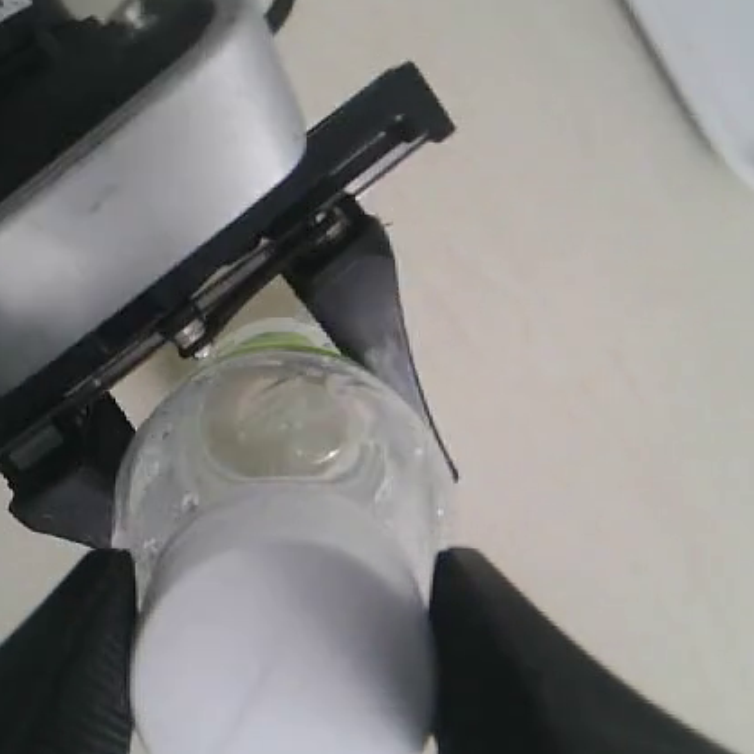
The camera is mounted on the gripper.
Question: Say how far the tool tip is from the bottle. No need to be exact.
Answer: 4 cm

